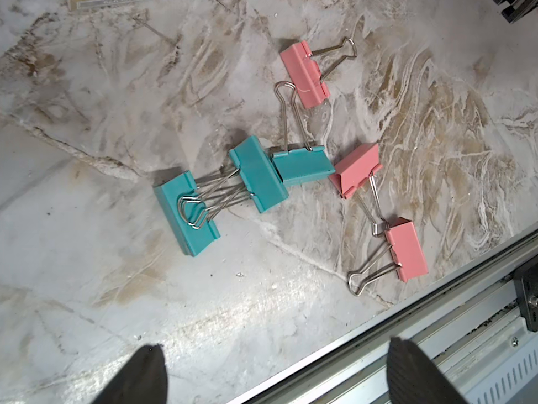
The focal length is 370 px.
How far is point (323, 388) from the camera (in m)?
0.308
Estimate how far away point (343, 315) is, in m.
0.322
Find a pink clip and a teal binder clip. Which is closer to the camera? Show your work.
Pink clip: at (359, 166), depth ≈ 32.7 cm
Teal binder clip: at (260, 177), depth ≈ 27.6 cm
Depths: 27.6 < 32.7
Closer: teal binder clip
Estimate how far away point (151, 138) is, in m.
0.260
